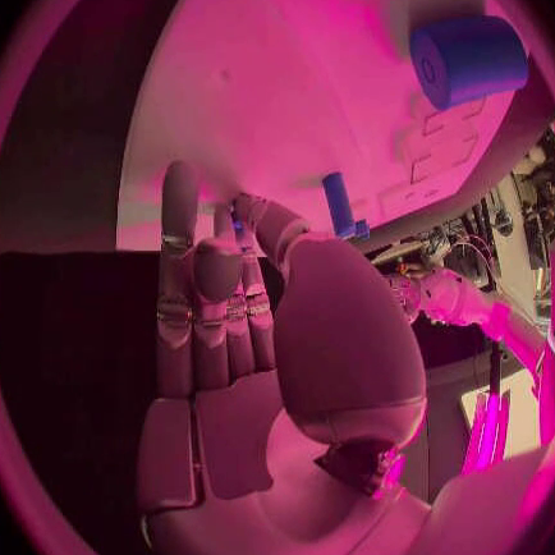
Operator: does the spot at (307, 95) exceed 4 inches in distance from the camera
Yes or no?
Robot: no
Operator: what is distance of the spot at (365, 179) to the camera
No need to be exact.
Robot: 14 centimeters
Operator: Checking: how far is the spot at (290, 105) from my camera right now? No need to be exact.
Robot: 7 centimeters
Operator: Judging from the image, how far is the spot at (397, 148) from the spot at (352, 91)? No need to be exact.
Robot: 7 centimeters
